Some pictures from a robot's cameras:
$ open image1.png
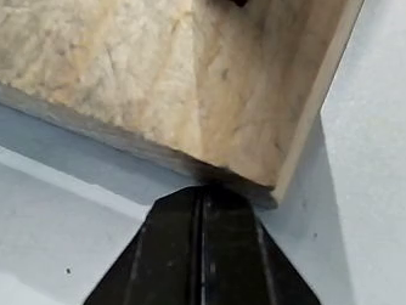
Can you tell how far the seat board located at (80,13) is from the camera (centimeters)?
around 9.0 cm
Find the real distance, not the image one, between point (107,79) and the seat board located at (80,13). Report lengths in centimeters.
around 1.9 cm
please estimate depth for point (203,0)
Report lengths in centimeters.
around 8.6 cm
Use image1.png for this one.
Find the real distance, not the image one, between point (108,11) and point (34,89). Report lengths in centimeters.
around 2.5 cm
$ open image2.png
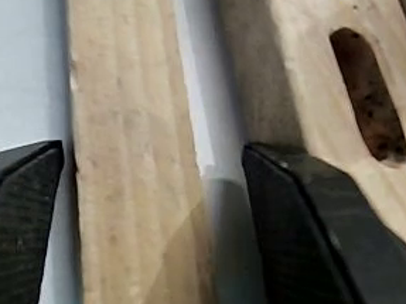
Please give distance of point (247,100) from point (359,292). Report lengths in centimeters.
around 6.4 cm
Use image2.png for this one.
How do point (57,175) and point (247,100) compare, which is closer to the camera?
point (57,175)
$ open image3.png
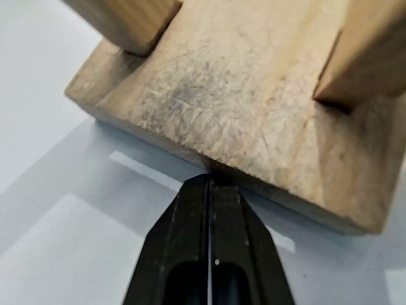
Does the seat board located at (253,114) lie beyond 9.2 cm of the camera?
no
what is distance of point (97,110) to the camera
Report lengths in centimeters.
around 9.1 cm
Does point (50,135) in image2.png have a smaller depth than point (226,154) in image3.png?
no
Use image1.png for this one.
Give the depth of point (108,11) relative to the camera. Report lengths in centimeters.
around 8.9 cm
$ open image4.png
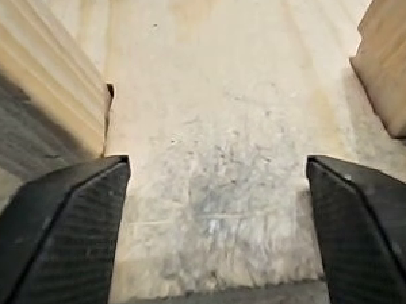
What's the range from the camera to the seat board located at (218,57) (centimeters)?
around 14.4 cm
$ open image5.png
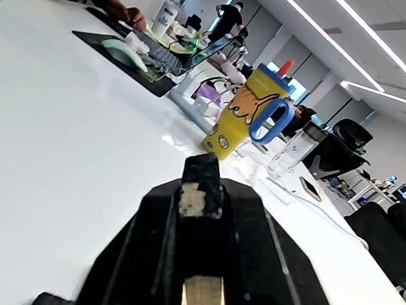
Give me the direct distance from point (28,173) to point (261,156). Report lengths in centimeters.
around 72.6 cm
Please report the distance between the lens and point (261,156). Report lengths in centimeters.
around 85.6 cm
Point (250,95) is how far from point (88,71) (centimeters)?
around 30.5 cm
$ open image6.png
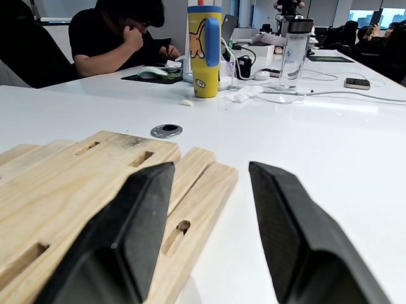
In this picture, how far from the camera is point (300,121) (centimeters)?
around 39.2 cm
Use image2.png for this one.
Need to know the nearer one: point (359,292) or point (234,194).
point (359,292)
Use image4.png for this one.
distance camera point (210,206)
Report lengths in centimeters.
around 10.1 cm
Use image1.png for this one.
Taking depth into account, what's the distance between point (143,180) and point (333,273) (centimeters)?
around 5.4 cm
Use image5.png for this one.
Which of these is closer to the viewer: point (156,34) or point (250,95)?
point (250,95)
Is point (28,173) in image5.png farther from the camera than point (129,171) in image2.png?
yes
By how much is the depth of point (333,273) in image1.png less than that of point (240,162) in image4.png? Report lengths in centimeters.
2.3 cm
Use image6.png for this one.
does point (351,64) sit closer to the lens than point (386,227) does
no
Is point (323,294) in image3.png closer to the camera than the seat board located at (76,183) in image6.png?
yes
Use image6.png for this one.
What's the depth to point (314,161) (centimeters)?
around 27.2 cm
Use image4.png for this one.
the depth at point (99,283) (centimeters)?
around 8.1 cm
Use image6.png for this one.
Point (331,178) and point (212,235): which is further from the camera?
point (331,178)
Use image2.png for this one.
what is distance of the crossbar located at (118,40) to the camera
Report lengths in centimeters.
around 10.1 cm
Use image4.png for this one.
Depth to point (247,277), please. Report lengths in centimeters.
around 8.8 cm
